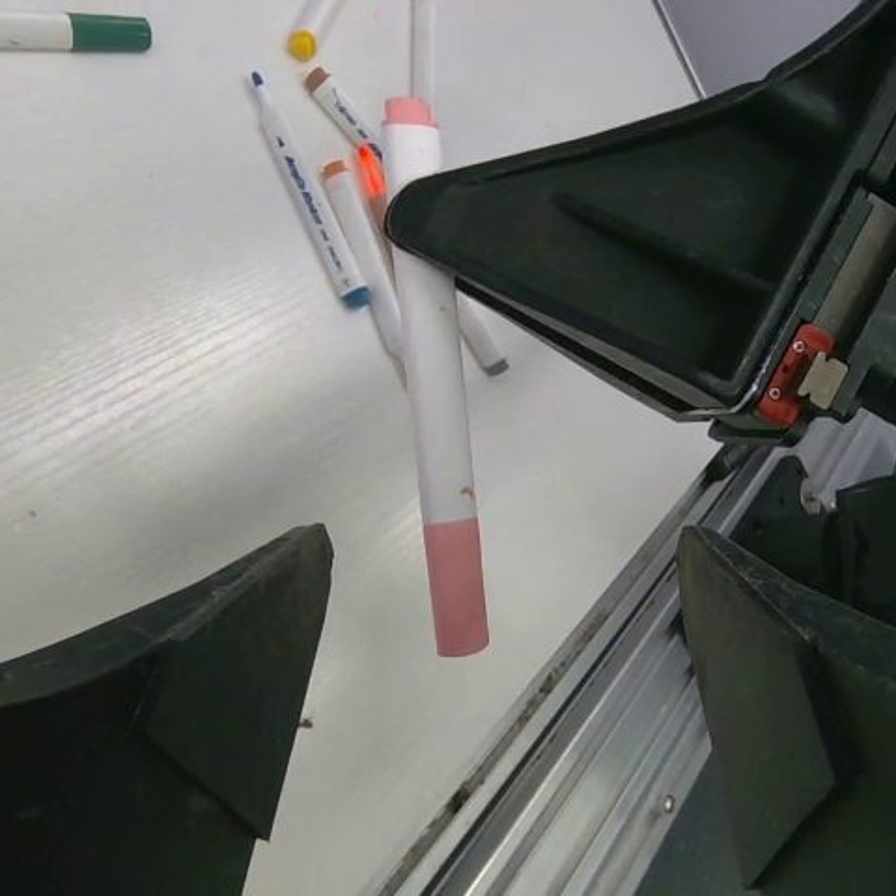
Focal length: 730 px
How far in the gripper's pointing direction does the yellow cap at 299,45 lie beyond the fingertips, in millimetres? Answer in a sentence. The yellow cap at 299,45 lies ahead of the gripper tips, along the gripper axis, by 283 mm.
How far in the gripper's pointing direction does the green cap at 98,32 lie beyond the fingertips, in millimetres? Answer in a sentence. The green cap at 98,32 lies ahead of the gripper tips, along the gripper axis, by 222 mm.
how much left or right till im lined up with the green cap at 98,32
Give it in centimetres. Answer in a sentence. The left/right gap between the gripper fingers and the green cap at 98,32 measures 16.1 cm left.
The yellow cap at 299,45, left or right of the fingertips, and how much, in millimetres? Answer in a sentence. In the left-right direction, the yellow cap at 299,45 is displaced from the claw by 102 mm left.
